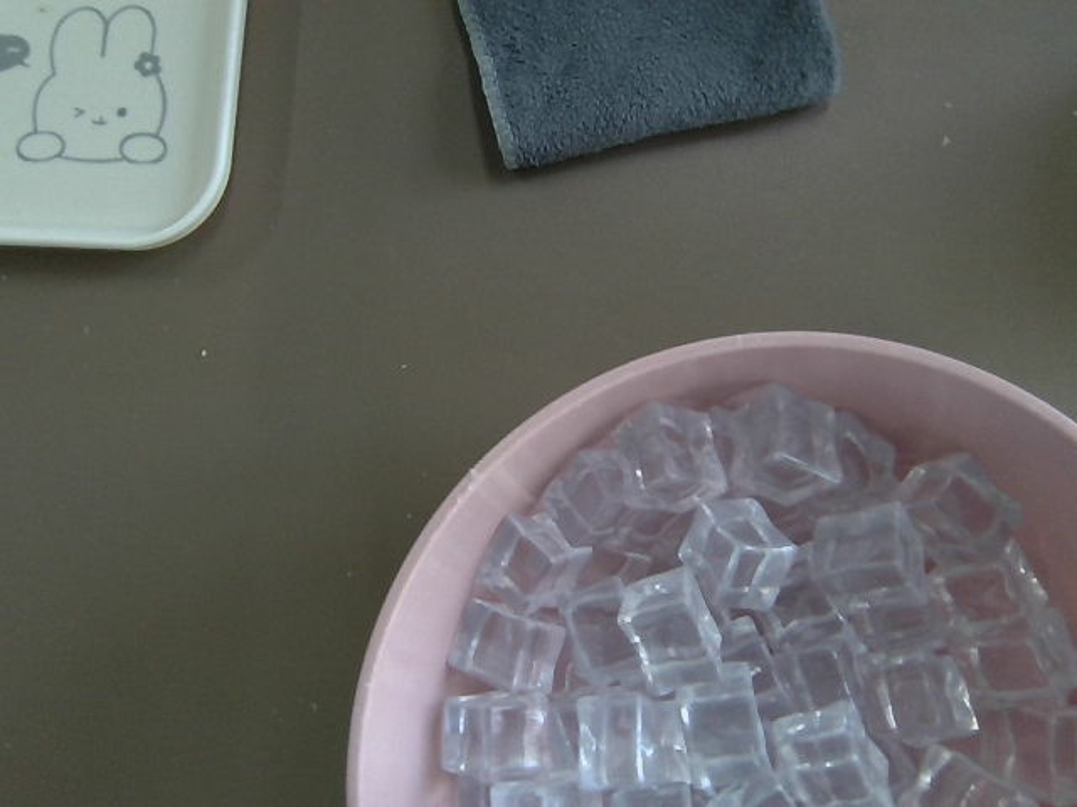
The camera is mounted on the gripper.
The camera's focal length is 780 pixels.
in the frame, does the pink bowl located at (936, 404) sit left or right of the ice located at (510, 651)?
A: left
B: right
B
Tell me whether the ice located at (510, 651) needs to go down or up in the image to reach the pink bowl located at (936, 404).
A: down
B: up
B
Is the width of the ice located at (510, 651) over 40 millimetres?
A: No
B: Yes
A
